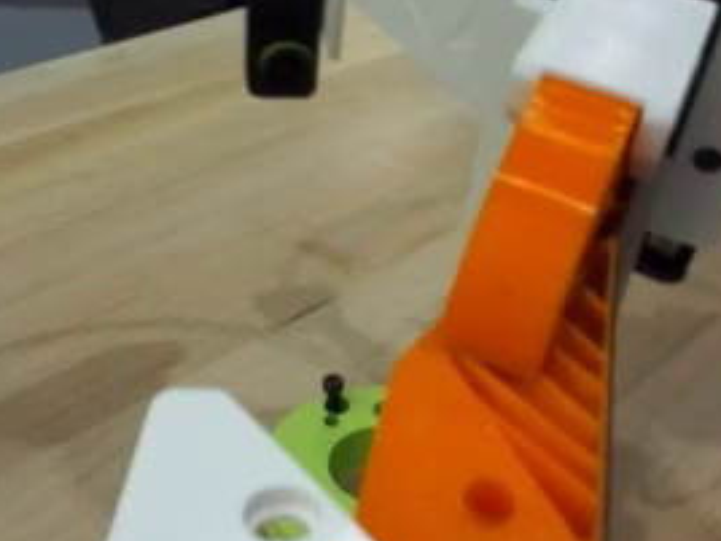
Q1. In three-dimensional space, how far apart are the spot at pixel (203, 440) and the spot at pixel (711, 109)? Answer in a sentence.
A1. A string stretched from the spot at pixel (203, 440) to the spot at pixel (711, 109) would measure 5.9 inches.

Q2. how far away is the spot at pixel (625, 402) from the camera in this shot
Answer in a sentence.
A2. In this image, the depth of the spot at pixel (625, 402) is roughly 16.1 inches.

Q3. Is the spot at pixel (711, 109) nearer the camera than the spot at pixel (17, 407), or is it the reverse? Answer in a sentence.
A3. Of the spot at pixel (17, 407) and the spot at pixel (711, 109), the one nearer the lens is the spot at pixel (711, 109).

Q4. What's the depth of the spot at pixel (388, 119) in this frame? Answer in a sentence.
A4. The spot at pixel (388, 119) has a depth from the camera of 23.5 inches.

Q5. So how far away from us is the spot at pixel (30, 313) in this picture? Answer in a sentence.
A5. The estimated depth of the spot at pixel (30, 313) from the camera is 17.2 inches.

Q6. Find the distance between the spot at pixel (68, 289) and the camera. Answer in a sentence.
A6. The z-distance from the camera to the spot at pixel (68, 289) is 17.7 inches.

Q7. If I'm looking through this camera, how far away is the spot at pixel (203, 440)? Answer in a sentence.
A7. From the lens, the spot at pixel (203, 440) is about 3.8 inches away.

